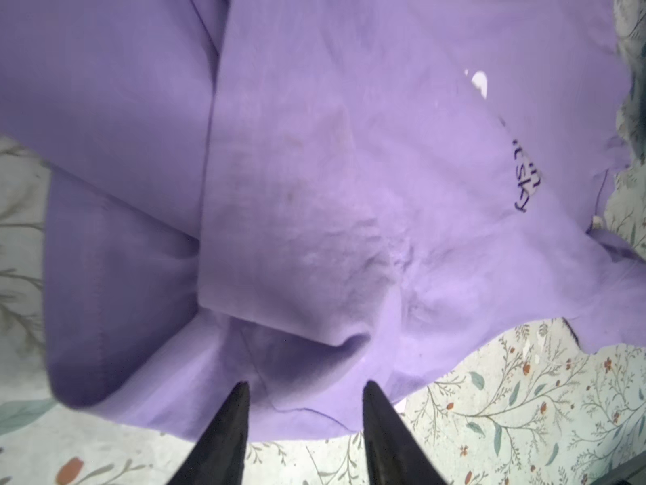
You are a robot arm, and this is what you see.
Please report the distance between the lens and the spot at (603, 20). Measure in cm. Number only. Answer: 30.9
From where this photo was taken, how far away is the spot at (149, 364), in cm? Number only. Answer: 11.5
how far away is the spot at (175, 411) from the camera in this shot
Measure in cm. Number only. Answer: 12.4
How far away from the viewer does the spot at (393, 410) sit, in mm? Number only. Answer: 79
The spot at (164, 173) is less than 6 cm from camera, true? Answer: No
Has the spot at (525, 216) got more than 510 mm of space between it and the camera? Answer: No
